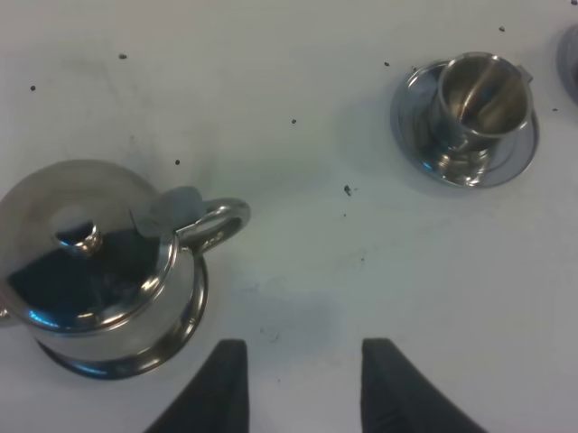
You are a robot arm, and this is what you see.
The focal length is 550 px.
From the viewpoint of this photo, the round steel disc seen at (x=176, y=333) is 11.6 inches away.
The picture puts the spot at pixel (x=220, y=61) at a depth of 14.1 inches.
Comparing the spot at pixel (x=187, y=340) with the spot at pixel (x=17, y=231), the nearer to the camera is the spot at pixel (x=17, y=231).
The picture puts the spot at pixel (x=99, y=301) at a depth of 8.5 inches.
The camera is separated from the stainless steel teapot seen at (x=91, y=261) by 8.5 inches.
